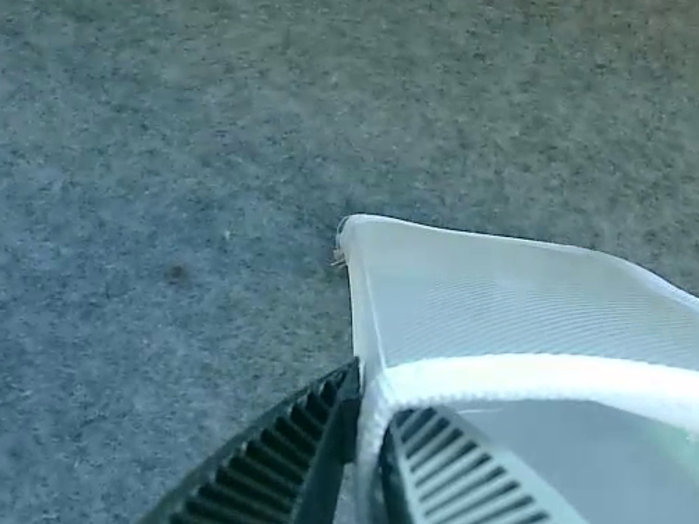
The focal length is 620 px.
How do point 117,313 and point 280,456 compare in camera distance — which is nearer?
point 280,456

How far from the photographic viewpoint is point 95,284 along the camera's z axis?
298mm

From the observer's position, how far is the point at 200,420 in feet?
0.897

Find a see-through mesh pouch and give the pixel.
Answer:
(561, 311)

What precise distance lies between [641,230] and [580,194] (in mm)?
36

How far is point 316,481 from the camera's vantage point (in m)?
0.105

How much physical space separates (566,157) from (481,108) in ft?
0.176

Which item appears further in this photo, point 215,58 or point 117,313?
point 215,58

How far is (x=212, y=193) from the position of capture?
0.321 m

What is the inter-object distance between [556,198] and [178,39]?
22.5cm

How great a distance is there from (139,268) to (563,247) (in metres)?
0.203

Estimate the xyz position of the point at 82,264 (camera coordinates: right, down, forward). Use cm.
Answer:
(-12.5, 0.1, 30.2)

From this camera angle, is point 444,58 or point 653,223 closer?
point 653,223

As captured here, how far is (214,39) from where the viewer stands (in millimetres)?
362

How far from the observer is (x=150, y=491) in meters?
0.261

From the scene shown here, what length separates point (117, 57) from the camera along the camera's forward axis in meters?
0.353

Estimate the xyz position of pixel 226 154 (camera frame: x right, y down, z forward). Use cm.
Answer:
(-6.3, -5.5, 33.1)

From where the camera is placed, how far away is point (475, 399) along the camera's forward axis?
0.111 meters
